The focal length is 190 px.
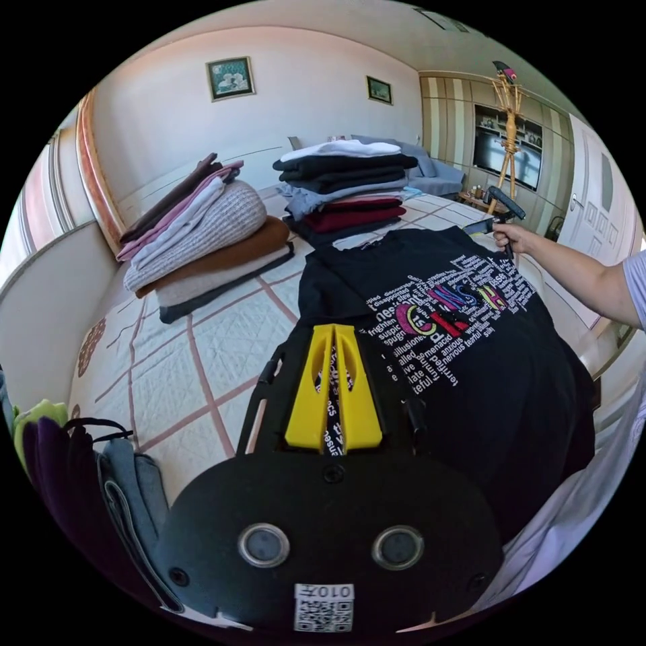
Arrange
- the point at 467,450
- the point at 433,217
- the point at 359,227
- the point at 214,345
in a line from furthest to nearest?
the point at 433,217 > the point at 359,227 > the point at 214,345 > the point at 467,450

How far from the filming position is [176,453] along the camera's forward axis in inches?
7.66

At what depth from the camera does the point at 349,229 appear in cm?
50.8

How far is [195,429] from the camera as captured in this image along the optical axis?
222 millimetres

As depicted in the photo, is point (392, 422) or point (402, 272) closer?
point (392, 422)

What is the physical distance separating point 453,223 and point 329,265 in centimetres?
61.0

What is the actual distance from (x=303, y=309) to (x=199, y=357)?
22.0cm

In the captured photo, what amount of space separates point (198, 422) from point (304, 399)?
0.870ft

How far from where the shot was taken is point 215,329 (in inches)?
13.76

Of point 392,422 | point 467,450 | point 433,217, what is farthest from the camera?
point 433,217

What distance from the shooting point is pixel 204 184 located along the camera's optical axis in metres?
0.26

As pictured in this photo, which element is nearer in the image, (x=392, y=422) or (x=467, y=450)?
(x=392, y=422)

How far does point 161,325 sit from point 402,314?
1.847 ft

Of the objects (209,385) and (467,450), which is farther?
(209,385)

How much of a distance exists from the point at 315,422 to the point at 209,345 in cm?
33.9

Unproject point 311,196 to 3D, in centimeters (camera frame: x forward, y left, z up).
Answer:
(39.5, 3.6, 32.8)

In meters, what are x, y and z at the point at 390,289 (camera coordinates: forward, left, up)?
(0.339, -0.121, 0.076)

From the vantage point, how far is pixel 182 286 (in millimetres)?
339

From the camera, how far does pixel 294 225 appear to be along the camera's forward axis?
0.59 meters

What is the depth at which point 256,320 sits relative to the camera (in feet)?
1.15

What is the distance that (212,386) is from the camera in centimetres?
26.8

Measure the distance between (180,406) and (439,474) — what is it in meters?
0.36

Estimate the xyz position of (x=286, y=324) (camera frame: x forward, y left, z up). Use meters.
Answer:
(0.336, 0.071, 0.010)
